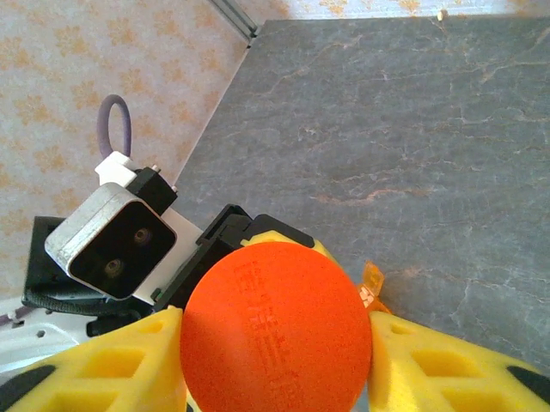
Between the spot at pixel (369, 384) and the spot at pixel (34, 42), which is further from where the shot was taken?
spot at pixel (34, 42)

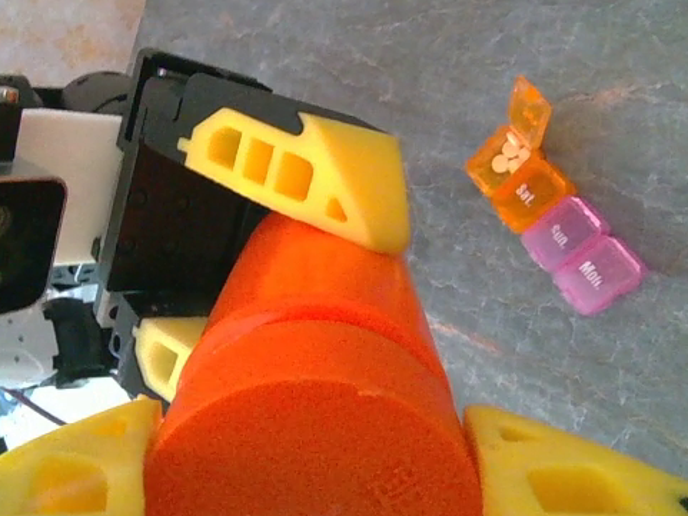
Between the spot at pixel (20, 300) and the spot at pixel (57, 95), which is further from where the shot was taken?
spot at pixel (57, 95)

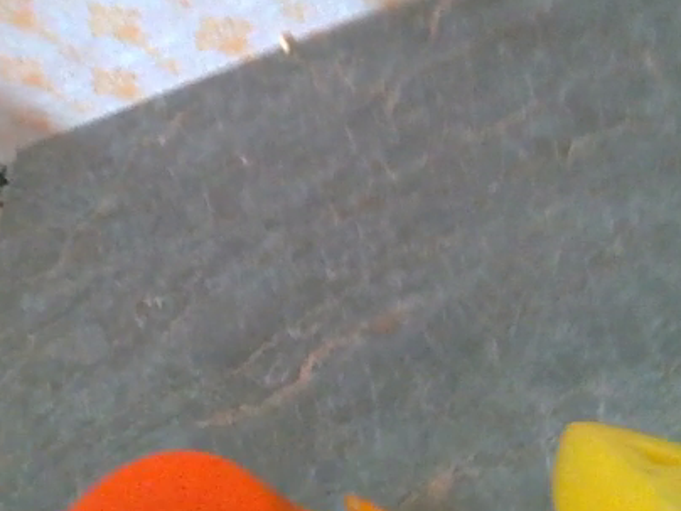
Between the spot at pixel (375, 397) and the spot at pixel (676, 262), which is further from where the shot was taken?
spot at pixel (375, 397)

